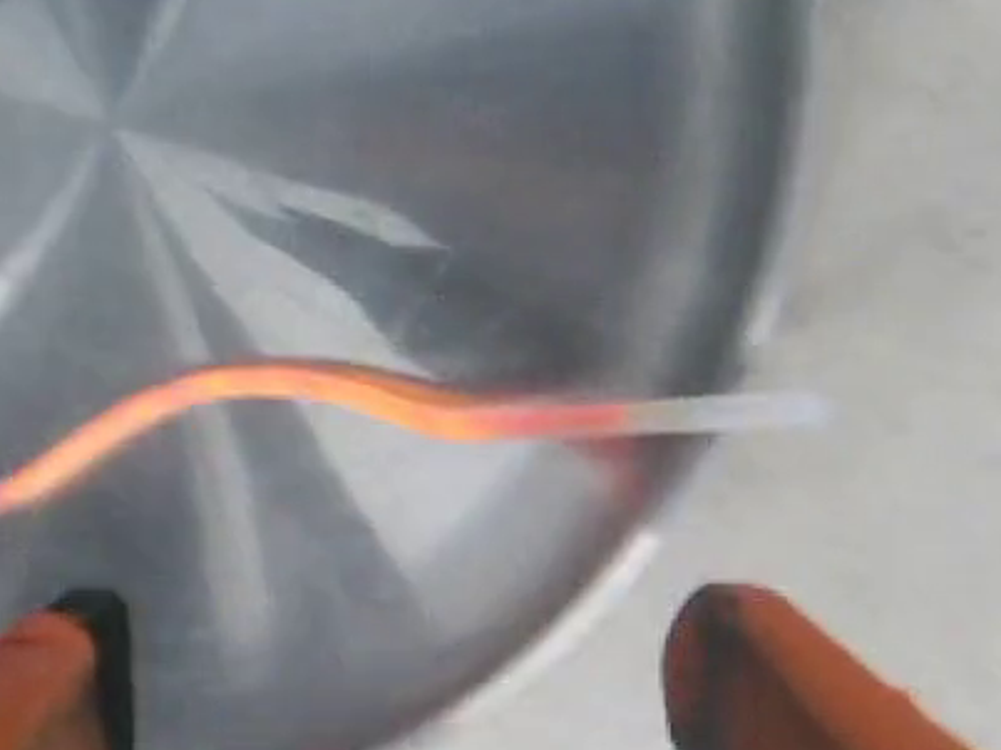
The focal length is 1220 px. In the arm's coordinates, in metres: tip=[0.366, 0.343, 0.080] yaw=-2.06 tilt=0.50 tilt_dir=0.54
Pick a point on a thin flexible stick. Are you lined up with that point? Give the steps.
Thin flexible stick: pixel (448, 415)
Going straight down, the gripper lands at: (635, 510)
Offset right in the image ~ -0.035 m
Offset up in the image ~ 0.012 m
Image right, in the arm's axes = (cos(yaw), sin(yaw)) = (cos(-2.06), sin(-2.06)) = (-0.470, -0.883)
Image up, in the arm's axes = (-sin(yaw), cos(yaw)) = (0.883, -0.470)
Move = offset right * image right + offset up * image up = -0.035 * (-0.470, -0.883) + 0.012 * (0.883, -0.470) = (0.027, 0.025) m
Goal = tip + move = (0.366, 0.343) + (0.027, 0.025) = (0.393, 0.368) m
Distance to move = sqrt(0.027**2 + 0.025**2) = 0.037 m
Lined up (within 0.02 m)? 0.037 >= 0.02, so no
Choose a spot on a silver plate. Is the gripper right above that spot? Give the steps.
Silver plate: pixel (45, 108)
Going straight down, the gripper lands at: (635, 510)
Offset right in the image ~ -0.124 m
Offset up in the image ~ 0.065 m
Image right, in the arm's axes = (cos(yaw), sin(yaw)) = (cos(-2.06), sin(-2.06)) = (-0.470, -0.883)
Image up, in the arm's axes = (-sin(yaw), cos(yaw)) = (0.883, -0.470)
Move = offset right * image right + offset up * image up = -0.124 * (-0.470, -0.883) + 0.065 * (0.883, -0.470) = (0.116, 0.079) m
Goal = tip + move = (0.366, 0.343) + (0.116, 0.079) = (0.482, 0.422) m
Distance to move = sqrt(0.116**2 + 0.079**2) = 0.140 m
Lined up (within 0.02 m)? 0.140 >= 0.02, so no
